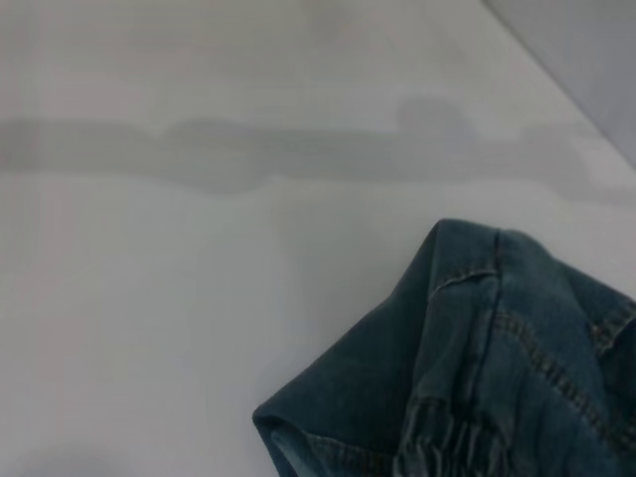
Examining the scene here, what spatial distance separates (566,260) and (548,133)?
0.149 metres

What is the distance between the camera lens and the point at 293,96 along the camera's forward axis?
0.532 metres

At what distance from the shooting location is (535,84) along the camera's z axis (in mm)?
580

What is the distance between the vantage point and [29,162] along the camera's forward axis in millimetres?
448

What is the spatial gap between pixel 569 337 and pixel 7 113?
44.2cm

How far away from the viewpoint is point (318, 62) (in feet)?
1.877

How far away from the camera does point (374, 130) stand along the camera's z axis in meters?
0.511

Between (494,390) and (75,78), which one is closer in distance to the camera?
(494,390)

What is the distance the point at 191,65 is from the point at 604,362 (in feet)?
1.365

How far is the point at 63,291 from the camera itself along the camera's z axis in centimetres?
37.6

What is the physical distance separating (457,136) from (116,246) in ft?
0.956

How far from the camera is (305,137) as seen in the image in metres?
0.497

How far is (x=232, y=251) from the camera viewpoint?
40.9 centimetres

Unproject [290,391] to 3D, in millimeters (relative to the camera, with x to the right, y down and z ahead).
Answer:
(-18, 78, 312)

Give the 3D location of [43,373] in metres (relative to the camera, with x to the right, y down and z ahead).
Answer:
(-0.157, 0.075, 0.340)

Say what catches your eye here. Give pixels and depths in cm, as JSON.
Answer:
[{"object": "shorts", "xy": [497, 368], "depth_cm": 30.4}]

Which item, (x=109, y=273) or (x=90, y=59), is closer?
(x=109, y=273)
